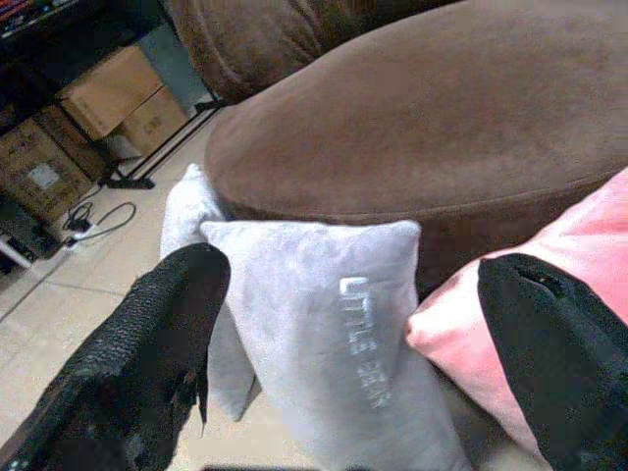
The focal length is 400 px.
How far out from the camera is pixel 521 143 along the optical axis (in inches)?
14.17

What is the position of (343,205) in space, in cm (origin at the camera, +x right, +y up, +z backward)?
(2.8, 3.3, -44.0)

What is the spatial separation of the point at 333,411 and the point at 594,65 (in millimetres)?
424

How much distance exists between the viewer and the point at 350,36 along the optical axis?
0.79 metres

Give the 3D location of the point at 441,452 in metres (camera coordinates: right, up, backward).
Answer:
(0.143, -0.253, -0.465)

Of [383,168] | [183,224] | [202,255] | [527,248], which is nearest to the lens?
[202,255]

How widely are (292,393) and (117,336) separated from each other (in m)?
0.41

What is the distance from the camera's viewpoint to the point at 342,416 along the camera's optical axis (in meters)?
0.41

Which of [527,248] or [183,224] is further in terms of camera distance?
[183,224]

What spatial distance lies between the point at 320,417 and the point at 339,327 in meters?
0.13

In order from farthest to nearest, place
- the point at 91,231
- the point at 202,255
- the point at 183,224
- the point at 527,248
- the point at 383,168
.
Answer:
1. the point at 91,231
2. the point at 183,224
3. the point at 383,168
4. the point at 527,248
5. the point at 202,255

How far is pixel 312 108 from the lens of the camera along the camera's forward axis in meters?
0.53

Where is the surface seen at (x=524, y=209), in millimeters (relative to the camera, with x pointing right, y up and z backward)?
(190, 25, -367)

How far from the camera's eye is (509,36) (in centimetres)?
46.2

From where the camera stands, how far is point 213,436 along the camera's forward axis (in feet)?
2.34

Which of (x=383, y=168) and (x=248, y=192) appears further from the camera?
(x=248, y=192)

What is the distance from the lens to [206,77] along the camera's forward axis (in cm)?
75.4

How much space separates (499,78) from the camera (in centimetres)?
40.8

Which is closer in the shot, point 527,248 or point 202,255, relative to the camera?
point 202,255

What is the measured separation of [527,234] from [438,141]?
0.13 metres

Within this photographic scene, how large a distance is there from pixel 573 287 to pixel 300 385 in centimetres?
37.9

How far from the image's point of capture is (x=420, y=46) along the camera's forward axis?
20.97 inches

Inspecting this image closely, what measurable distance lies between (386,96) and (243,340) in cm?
33.5
